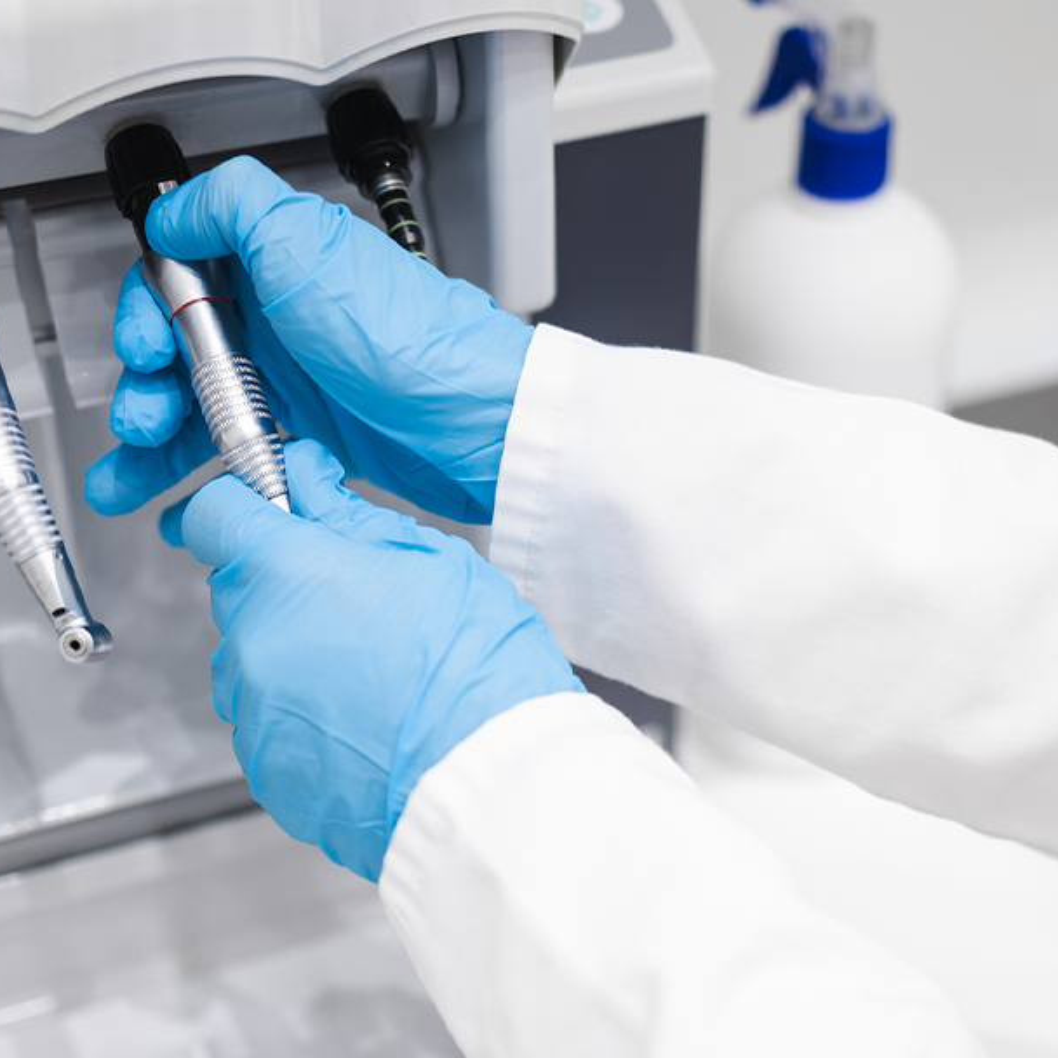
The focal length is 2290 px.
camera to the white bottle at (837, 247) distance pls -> Approx. 960 mm.
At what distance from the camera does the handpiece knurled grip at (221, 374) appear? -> Approx. 693 mm.
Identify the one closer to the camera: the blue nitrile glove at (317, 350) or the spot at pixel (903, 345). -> The blue nitrile glove at (317, 350).
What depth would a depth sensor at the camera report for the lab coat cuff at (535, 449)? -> Approx. 760 mm.
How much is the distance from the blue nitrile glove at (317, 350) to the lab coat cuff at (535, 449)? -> Approx. 79 mm.
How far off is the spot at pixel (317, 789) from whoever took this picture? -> Approx. 704 mm.
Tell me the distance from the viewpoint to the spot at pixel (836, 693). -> Approx. 756 mm.
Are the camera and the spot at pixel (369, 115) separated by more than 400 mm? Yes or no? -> Yes.
